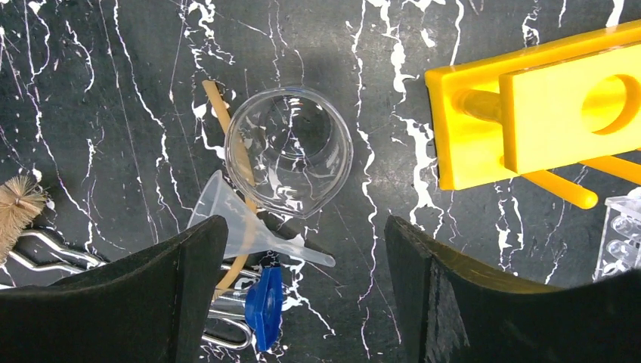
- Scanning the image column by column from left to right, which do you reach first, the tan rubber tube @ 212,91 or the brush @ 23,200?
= the brush
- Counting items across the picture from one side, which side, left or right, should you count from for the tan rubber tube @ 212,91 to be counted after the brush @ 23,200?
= left
